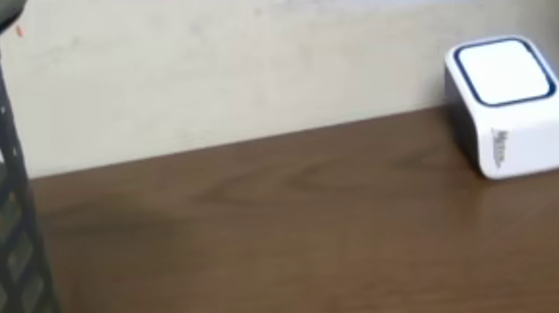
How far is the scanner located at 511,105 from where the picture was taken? ~21.8 inches
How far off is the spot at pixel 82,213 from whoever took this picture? ~24.4 inches
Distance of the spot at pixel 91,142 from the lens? ~27.0 inches
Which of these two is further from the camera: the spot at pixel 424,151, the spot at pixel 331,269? the spot at pixel 424,151
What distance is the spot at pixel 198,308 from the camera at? ~19.0 inches
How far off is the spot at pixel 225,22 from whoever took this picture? ~25.1 inches
